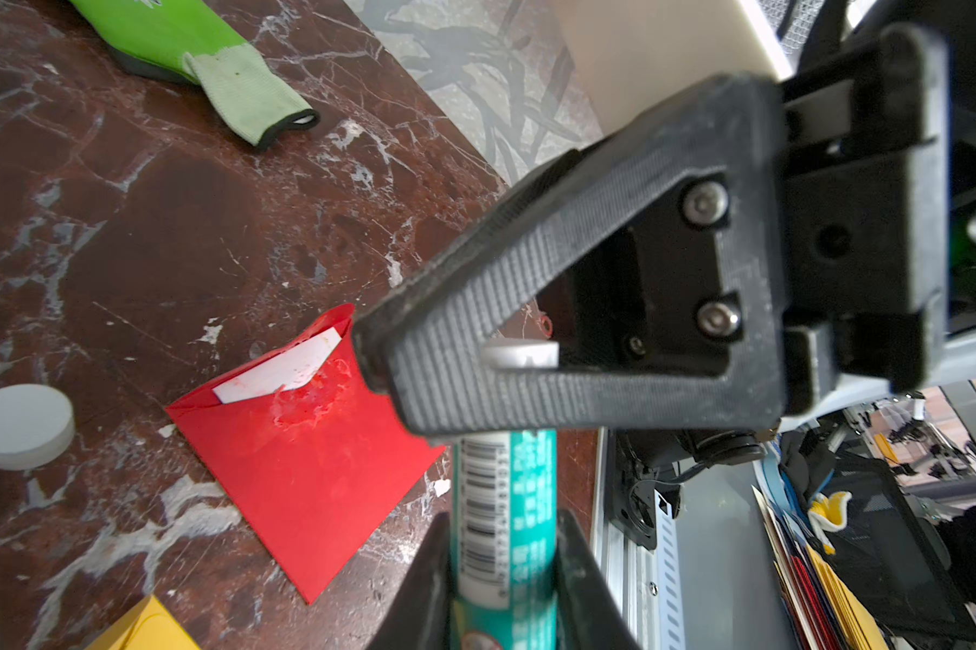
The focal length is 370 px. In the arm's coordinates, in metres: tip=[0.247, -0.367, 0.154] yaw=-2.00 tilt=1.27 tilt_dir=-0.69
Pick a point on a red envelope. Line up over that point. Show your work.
Red envelope: at (313, 456)
Where the gripper would land: (317, 588)
Gap right in the picture: about -0.022 m
Gap up in the picture: about 0.055 m
Picture right, in the arm's axes = (cos(yaw), sin(yaw)) = (cos(-2.00), sin(-2.00)) = (-0.416, -0.909)
Picture up, in the arm's axes = (-sin(yaw), cos(yaw)) = (0.909, -0.416)
Move = gap right * picture right + gap up * picture up = -0.022 * (-0.416, -0.909) + 0.055 * (0.909, -0.416) = (0.059, -0.003) m
Goal = tip + move = (0.247, -0.367) + (0.059, -0.003) = (0.306, -0.370) m
Distance to move = sqrt(0.059^2 + (-0.003)^2) = 0.059 m
Already lined up (within 0.02 m)? 0.059 >= 0.02, so no
